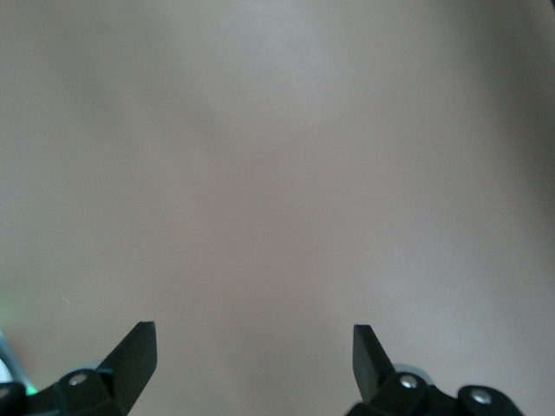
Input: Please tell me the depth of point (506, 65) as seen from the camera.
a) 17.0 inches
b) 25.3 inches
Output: a)
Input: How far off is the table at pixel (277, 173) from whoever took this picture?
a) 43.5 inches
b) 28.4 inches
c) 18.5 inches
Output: c)
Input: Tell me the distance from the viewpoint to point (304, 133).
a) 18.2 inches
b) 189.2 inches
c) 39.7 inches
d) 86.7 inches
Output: a)
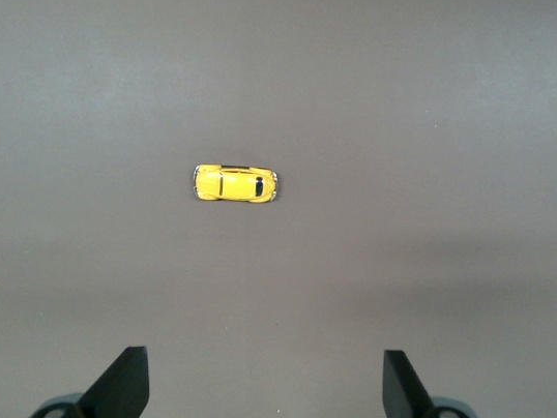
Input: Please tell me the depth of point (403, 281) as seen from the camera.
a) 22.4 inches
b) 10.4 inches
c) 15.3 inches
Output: a)
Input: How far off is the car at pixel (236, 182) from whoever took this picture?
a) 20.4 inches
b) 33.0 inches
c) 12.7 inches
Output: a)
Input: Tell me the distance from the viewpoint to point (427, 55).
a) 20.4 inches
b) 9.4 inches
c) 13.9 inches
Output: a)
